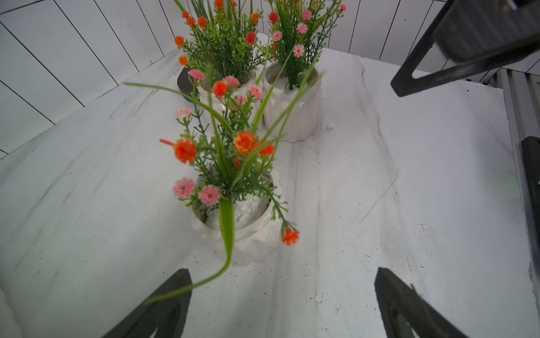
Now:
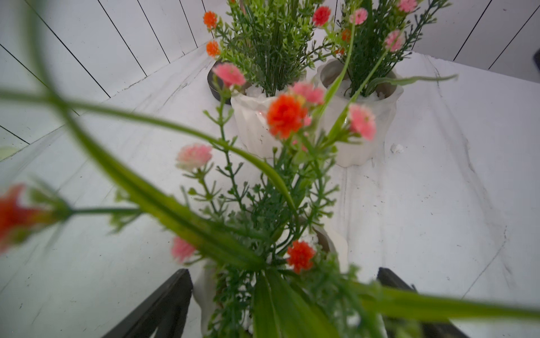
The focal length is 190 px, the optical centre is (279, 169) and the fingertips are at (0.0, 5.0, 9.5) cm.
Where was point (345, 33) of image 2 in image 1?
[273, 46]
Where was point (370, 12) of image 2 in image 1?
[283, 33]
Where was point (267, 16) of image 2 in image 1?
[219, 36]
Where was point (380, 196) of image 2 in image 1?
[318, 159]
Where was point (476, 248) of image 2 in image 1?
[378, 183]
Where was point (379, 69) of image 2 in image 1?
[304, 67]
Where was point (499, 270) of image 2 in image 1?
[391, 195]
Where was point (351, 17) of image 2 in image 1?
[272, 36]
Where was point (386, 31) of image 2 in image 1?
[295, 44]
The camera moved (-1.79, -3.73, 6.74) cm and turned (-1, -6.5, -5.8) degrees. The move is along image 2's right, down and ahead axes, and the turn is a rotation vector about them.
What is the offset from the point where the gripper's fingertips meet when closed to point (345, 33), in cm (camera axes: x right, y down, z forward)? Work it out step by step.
Match in image 1: (273, 46)
Lens distortion: small
Corrected for the turn = (273, 46) rotated by (1, 6.5, 5.8) degrees = (308, 42)
Disparity in x = 308 - 345 = -37 px
Pixels from centre = 308 - 279 = 29 px
Depth = (focal length * move right - pixels from centre * move ahead) / disparity = (190 * (-1.79) - 29 * 6.74) / (-37) = (-340.1 - 195.46) / (-37) = -535.56 / (-37) = 14.5 cm
Right of the camera ~ 5.0 cm
Down from the camera ~ -9.7 cm
Offset = (right, down, depth) - fingertips = (5.0, -9.7, 14.5) - (0.0, 5.0, 9.5) = (5.0, -14.7, 5.0) cm
If I closed now, would that point be between the fingertips? no
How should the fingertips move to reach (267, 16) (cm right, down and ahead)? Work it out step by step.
Match in image 1: (219, 36)
Lens distortion: small, but non-square pixels can throw off triangulation
Depth ~ 13.3 cm
Right of the camera ~ -0.9 cm
Down from the camera ~ -10.1 cm
Offset = (right, down, depth) - fingertips = (-0.9, -10.1, 13.3) - (0.0, 5.0, 9.5) = (-0.9, -15.1, 3.8) cm
If I closed now, would that point be between the fingertips? no
